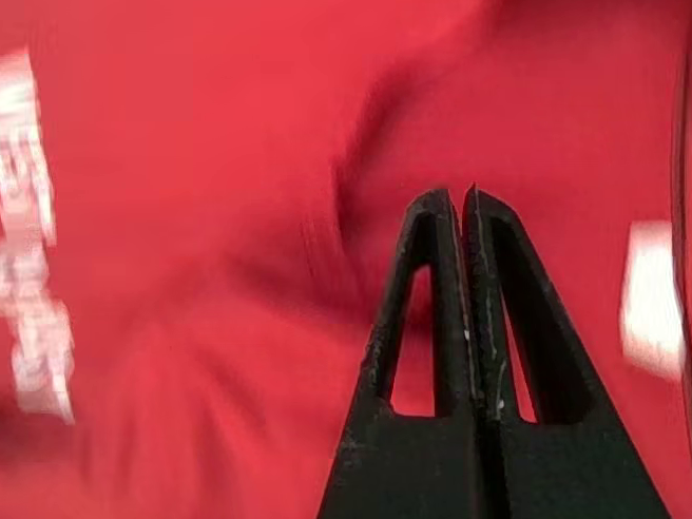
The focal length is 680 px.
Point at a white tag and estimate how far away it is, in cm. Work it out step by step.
Position in the image: (654, 300)
Opposite edges: (641, 222), (656, 375)
Apparent span = sqrt((656 - 641)^2 + (375 - 222)^2) = 154 px
Real span: about 4.2 cm
Depth = focal length * real span / apparent span = 680 * 4.2 / 154 = 18.5 cm
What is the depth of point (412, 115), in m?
0.189
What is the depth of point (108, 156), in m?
0.222
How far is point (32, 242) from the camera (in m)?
0.228
